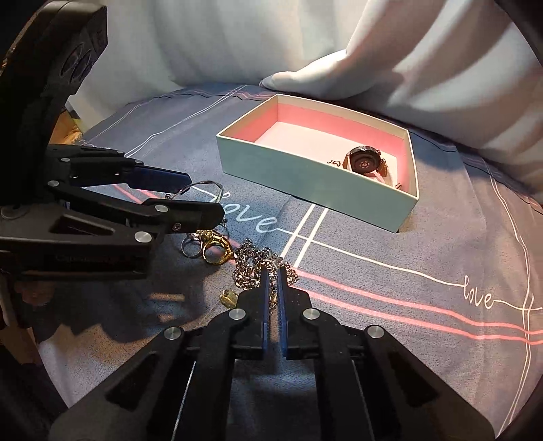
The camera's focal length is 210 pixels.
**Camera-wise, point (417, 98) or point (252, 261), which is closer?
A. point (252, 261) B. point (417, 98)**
A

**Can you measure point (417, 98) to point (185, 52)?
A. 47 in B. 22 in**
B

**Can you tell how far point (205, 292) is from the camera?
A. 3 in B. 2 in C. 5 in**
C

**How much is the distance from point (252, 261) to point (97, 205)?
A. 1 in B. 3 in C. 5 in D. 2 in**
C

